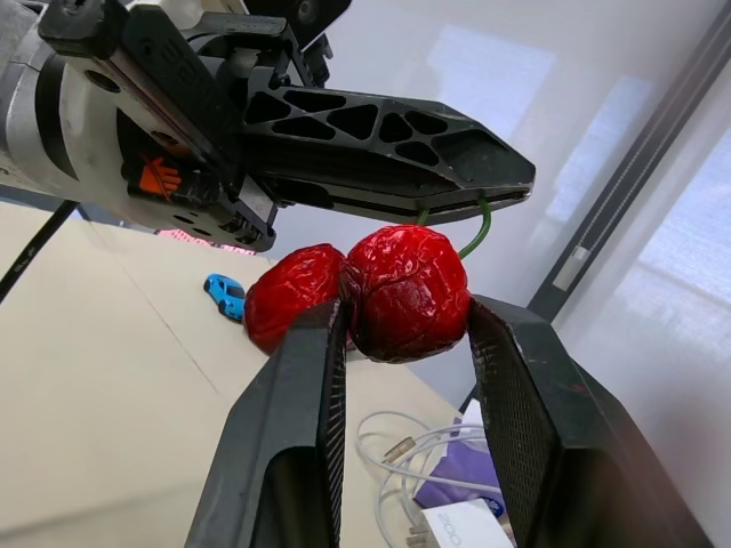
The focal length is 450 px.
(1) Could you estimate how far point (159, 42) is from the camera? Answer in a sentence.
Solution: The range from the camera to point (159, 42) is 3.5 in.
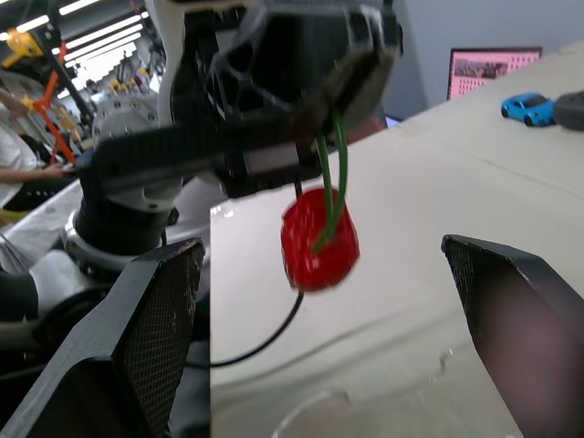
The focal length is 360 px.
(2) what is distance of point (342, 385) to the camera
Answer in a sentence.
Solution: Point (342, 385) has a depth from the camera of 10.7 in.
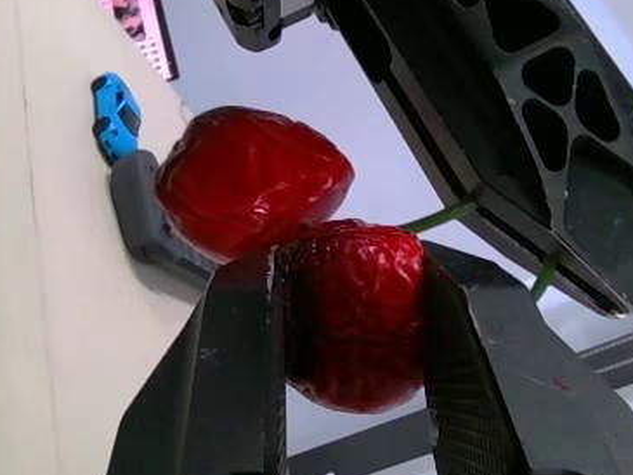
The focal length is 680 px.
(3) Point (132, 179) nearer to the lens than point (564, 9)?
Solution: no
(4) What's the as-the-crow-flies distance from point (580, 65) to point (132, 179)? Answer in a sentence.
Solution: Taking depth into account, point (580, 65) and point (132, 179) are 18.5 in apart.
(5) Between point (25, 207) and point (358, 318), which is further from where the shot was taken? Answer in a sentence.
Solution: Of point (358, 318) and point (25, 207), the one sitting further away is point (25, 207).
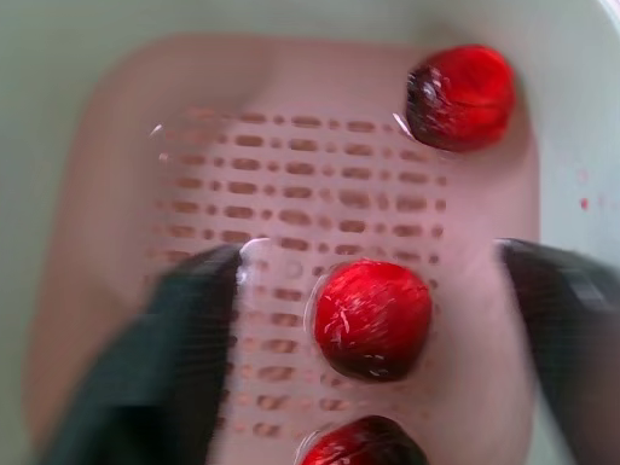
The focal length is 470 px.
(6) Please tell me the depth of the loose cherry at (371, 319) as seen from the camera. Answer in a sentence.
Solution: In camera coordinates, the loose cherry at (371, 319) has a depth of 4.5 in.
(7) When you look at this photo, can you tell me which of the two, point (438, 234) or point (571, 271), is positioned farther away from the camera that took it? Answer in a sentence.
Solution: Between point (438, 234) and point (571, 271), the more distant from the lens is point (438, 234).
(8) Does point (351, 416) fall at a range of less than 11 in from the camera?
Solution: yes
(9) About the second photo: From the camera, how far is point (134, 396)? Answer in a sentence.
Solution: The depth of point (134, 396) is 2.4 in.
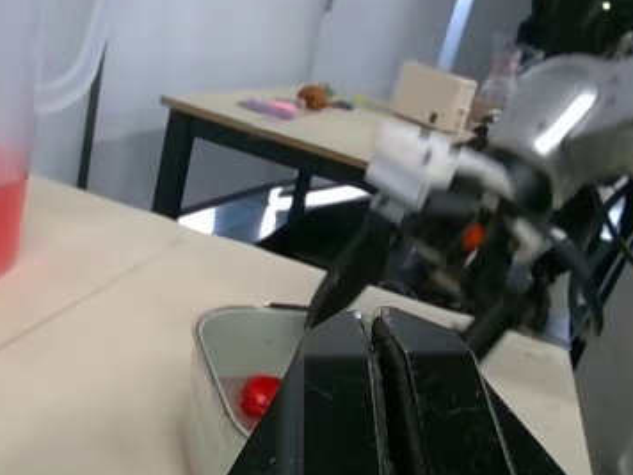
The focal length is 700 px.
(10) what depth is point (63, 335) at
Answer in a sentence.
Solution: Along the camera's viewing axis, point (63, 335) is 19.6 in out.
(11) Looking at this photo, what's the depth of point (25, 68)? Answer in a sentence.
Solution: Measured from the camera, point (25, 68) is 20.8 in away.
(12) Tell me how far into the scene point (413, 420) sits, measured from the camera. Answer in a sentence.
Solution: Looking through the camera, point (413, 420) is about 2.6 in away.
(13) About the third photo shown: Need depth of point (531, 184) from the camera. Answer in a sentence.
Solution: Relative to the camera, point (531, 184) sits at a depth of 3.6 in.
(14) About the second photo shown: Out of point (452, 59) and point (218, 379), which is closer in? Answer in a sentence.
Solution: In the depth comparison of point (452, 59) and point (218, 379), the closer one is point (218, 379).
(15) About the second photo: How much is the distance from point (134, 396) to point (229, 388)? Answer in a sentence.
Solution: distance from point (134, 396) to point (229, 388) is roughly 10.8 in
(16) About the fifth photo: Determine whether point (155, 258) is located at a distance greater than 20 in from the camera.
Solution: yes
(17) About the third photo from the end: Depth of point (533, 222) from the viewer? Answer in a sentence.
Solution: From the lens, point (533, 222) is about 3.7 in away.
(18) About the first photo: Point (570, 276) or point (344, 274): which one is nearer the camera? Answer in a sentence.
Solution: Between point (570, 276) and point (344, 274), the lens is nearest to point (344, 274).
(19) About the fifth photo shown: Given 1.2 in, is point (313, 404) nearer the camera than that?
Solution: no
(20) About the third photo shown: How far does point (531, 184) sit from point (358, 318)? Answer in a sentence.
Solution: In the real scene, point (358, 318) and point (531, 184) are separated by 1.2 in, point to point.
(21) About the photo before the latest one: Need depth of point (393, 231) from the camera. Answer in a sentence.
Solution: The range from the camera to point (393, 231) is 5.4 in.
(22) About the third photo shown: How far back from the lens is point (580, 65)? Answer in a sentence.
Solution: Looking through the camera, point (580, 65) is about 3.5 in away.
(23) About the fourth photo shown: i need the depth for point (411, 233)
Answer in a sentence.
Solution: From the lens, point (411, 233) is about 5.3 in away.
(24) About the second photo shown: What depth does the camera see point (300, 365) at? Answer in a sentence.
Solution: From the lens, point (300, 365) is about 11.9 in away.
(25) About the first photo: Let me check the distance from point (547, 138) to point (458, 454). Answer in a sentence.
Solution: The distance from point (547, 138) to point (458, 454) is 23.8 in.
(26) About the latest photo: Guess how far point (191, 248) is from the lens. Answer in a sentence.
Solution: The distance between the lens and point (191, 248) is 27.7 in.
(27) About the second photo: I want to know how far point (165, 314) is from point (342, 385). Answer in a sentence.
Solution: The Euclidean distance from point (165, 314) to point (342, 385) measures 9.3 in.
